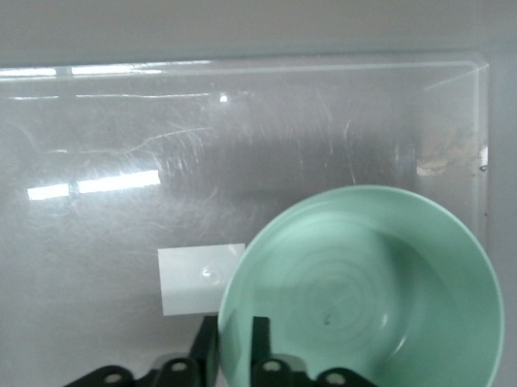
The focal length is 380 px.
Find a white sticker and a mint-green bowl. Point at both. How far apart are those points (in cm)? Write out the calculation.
White sticker: pixel (195, 273), depth ≈ 19.6 cm
Mint-green bowl: pixel (372, 284), depth ≈ 19.8 cm
Difference in the image plane ≈ 9.4 cm
Depth difference = 19.8 - 19.6 = 0.2 cm
Total distance = √(difference in the image plane² + depth difference²) = √(9.4² + 0.2²) = 9.4 cm
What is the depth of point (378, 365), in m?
0.202
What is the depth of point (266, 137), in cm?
19.1
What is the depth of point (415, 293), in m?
0.192
